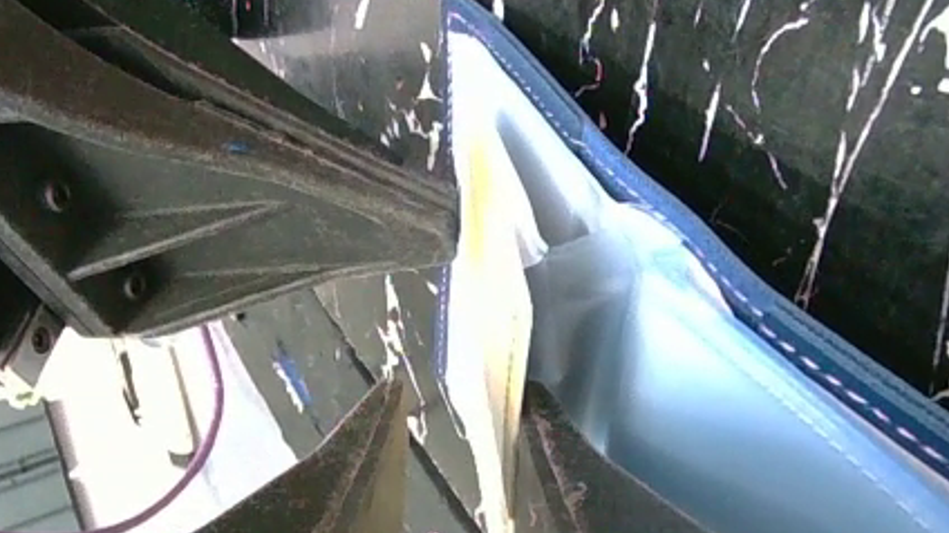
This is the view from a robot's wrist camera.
The card holder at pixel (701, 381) sits 0.049 metres from the gripper's fingertips.
